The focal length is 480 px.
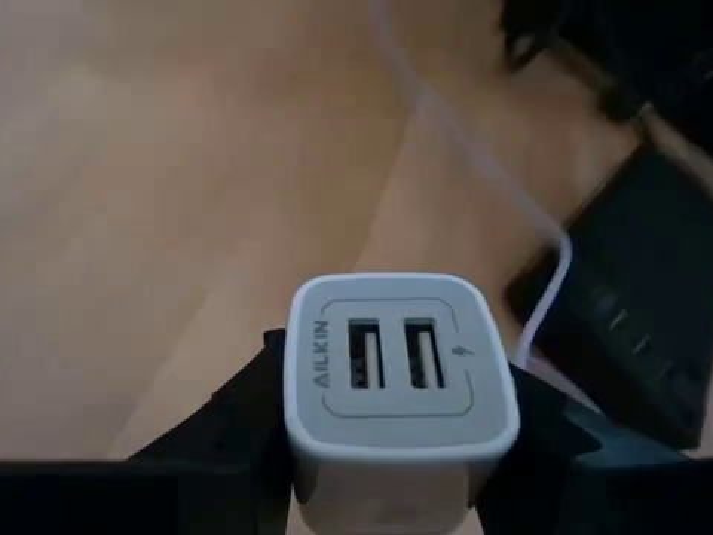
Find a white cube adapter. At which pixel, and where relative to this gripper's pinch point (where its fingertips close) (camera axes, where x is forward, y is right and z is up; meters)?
(398, 378), offset (-0.036, 0.004, 0.003)

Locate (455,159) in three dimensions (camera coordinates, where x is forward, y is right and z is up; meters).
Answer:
(0.303, 0.061, 0.067)

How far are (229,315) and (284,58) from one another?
0.180 metres

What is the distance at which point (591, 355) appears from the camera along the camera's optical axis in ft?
0.757

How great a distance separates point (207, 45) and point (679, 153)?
536mm

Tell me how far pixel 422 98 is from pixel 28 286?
0.265 meters

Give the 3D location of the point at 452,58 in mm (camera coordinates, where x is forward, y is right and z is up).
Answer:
(384, 75, 164)

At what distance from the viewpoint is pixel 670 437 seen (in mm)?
223

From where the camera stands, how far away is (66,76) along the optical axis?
196 millimetres

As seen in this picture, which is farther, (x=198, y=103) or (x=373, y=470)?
(x=198, y=103)

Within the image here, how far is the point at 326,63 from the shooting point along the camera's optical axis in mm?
302

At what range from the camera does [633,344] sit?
23.9 centimetres

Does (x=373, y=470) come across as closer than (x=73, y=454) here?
Yes

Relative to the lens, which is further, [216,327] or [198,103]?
[198,103]

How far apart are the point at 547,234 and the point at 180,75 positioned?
231 mm

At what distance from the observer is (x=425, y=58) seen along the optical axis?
0.363 metres

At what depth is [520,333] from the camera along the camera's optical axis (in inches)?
9.34

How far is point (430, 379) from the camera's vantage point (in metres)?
0.075
